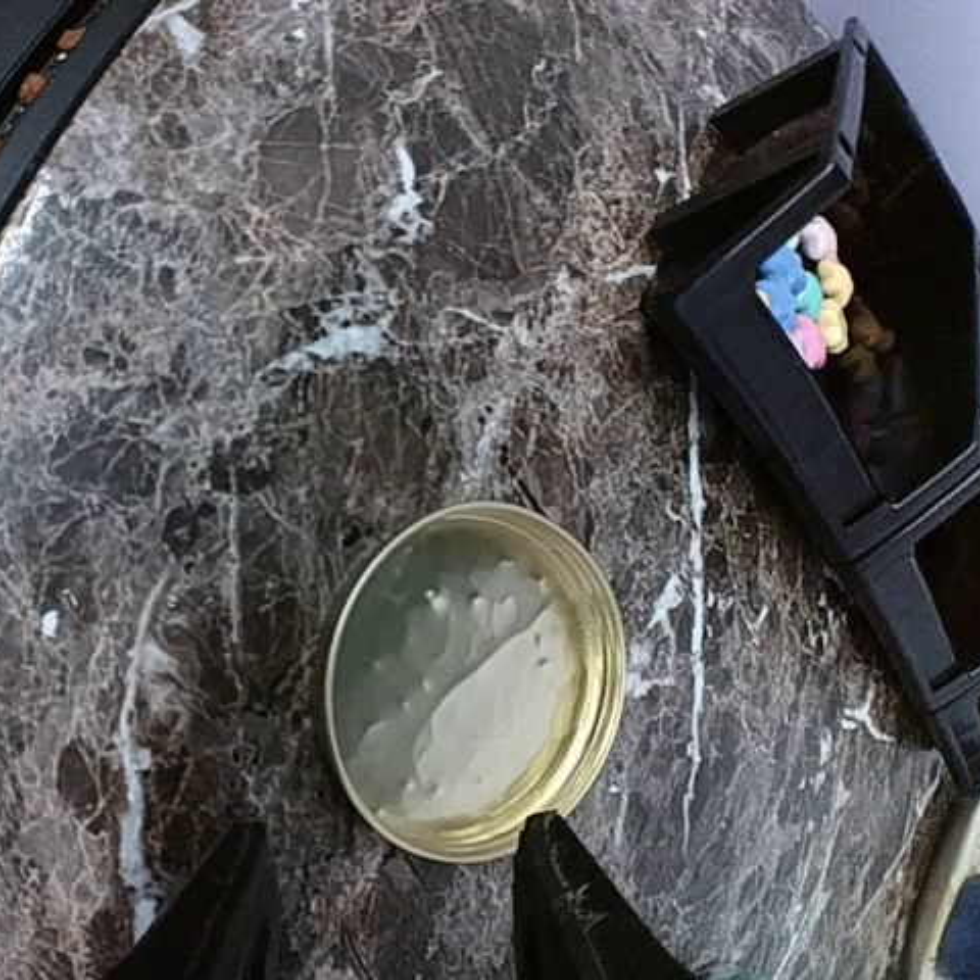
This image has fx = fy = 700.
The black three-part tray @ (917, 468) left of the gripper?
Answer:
nope
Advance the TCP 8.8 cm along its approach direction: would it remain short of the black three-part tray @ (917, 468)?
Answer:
yep
